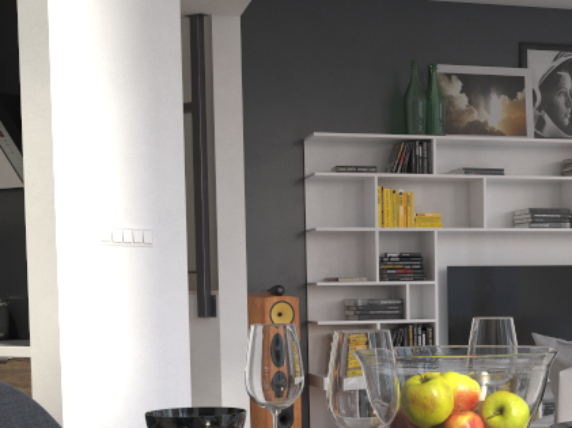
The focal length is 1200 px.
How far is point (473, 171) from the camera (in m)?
8.13
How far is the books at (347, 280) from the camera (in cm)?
792.1
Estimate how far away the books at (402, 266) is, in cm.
803.5
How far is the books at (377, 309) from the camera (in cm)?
802.4
